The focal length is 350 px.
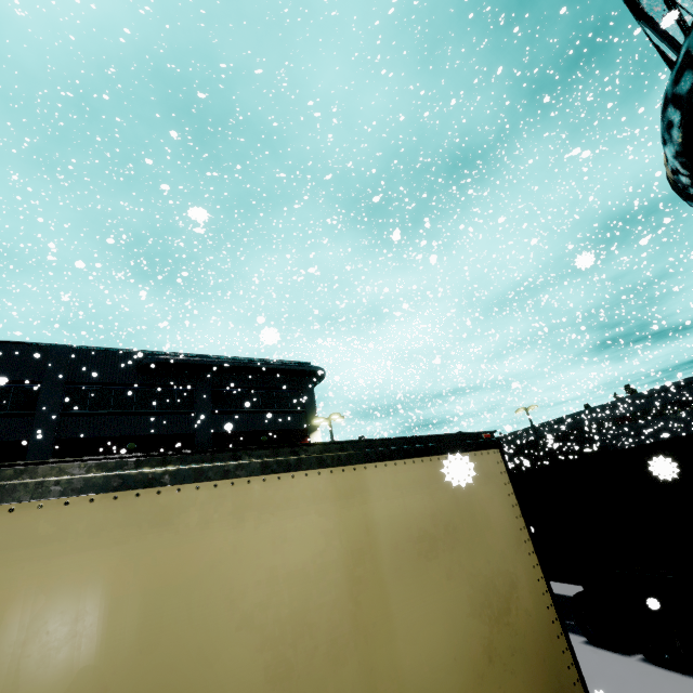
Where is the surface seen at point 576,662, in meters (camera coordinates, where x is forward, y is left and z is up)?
(3.43, -2.27, -3.12)

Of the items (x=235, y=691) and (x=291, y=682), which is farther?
(x=291, y=682)

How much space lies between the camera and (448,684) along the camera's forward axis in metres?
2.70

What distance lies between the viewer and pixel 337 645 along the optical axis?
2.43m

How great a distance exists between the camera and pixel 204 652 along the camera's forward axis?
2061 mm

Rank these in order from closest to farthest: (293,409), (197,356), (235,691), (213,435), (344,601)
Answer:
(235,691)
(344,601)
(213,435)
(197,356)
(293,409)

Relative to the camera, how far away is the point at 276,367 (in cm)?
2609

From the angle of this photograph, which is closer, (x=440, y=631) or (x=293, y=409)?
(x=440, y=631)

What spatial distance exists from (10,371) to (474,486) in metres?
24.9

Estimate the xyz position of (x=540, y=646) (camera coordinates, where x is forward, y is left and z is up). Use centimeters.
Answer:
(329, -185, -286)

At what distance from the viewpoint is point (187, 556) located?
7.30ft

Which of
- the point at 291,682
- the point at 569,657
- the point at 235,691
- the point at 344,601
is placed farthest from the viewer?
the point at 569,657

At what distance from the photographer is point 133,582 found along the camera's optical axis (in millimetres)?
2041

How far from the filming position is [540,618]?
3.44 m

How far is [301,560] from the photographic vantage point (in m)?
2.56

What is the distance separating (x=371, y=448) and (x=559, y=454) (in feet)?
177

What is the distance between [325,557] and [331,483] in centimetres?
54

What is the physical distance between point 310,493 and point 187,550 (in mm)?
941

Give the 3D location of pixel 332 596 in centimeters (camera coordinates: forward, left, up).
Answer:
(256, 10, -184)

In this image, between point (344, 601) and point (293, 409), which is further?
point (293, 409)

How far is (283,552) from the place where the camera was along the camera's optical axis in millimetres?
2521

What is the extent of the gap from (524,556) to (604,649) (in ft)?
20.7

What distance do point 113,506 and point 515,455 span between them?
2307 inches
